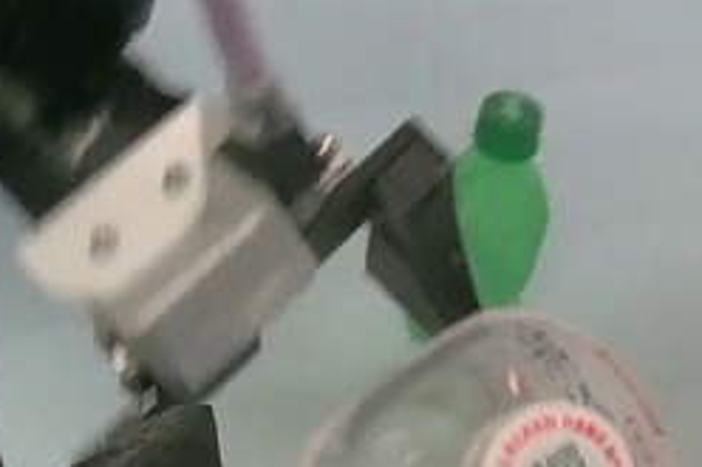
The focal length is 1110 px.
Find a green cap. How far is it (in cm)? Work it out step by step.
Pixel: (508, 123)
Edges: (508, 91), (508, 162)
Size in the image = 162 - 91 = 71 px
Real size ≈ 3.2 cm
Depth = focal length × real size / size in the image = 1110 × 3.2 / 71 = 50.0 cm
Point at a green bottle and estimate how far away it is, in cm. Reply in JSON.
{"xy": [499, 241], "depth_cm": 53.4}
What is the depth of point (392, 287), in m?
0.357
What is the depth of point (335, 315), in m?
0.609
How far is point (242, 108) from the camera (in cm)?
23.0
